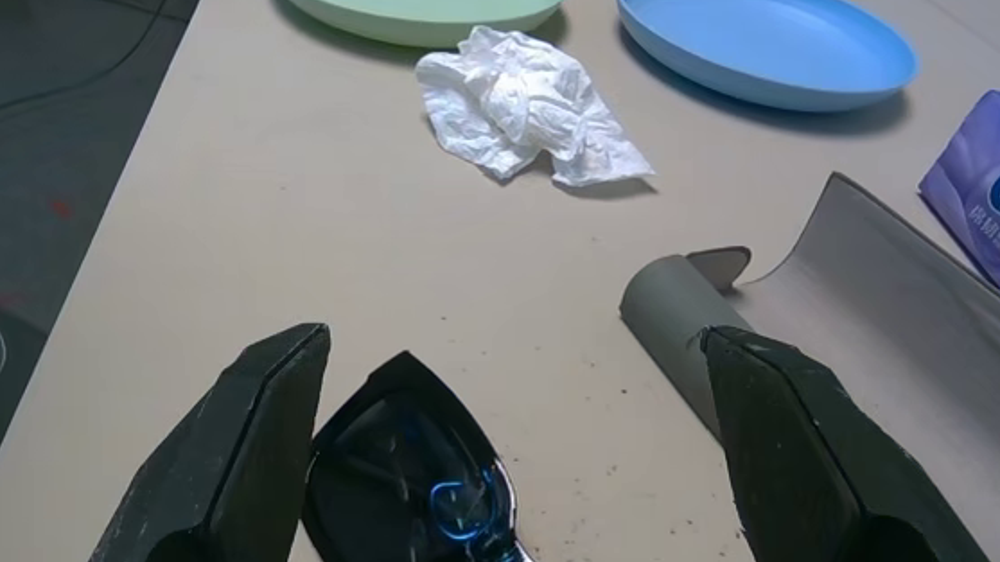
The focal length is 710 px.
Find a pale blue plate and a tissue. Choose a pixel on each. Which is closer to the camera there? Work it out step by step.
Pale blue plate: pixel (765, 38), depth ≈ 46.9 cm
Tissue: pixel (510, 99), depth ≈ 31.8 cm
Depths: 31.8 < 46.9
Answer: tissue
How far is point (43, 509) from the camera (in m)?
0.18
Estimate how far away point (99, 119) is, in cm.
167.6
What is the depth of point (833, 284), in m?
0.27
